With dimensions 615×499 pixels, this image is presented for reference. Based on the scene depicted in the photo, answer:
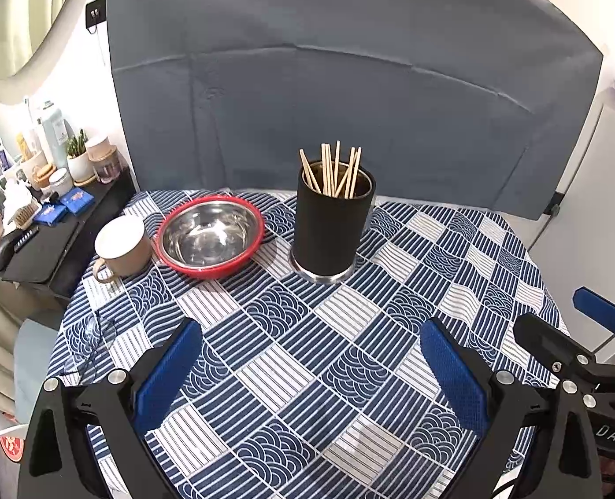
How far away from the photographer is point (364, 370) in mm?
339

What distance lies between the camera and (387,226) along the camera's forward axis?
54.8 centimetres

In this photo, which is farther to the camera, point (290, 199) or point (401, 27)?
point (290, 199)

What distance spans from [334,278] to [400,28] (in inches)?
18.11

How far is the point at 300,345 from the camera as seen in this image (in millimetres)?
360

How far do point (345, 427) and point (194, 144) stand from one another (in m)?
0.57

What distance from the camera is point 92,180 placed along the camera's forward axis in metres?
0.47

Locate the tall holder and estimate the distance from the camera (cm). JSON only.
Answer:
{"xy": [332, 225], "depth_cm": 36.1}

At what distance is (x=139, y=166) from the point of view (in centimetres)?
52.8

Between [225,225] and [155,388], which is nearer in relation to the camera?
[155,388]

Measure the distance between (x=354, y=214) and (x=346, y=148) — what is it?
230 millimetres

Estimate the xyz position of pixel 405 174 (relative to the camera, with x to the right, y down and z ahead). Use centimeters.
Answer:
(22.1, -16.8, 56.4)

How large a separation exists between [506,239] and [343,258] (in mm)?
487

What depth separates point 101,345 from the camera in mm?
308

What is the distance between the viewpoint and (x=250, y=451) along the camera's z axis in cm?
25.1

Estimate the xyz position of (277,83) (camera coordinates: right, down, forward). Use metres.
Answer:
(-0.054, -0.297, 0.417)

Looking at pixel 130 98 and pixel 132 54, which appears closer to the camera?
pixel 132 54

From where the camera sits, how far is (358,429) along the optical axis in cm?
28.1

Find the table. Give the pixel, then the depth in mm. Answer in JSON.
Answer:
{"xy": [354, 397], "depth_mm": 311}
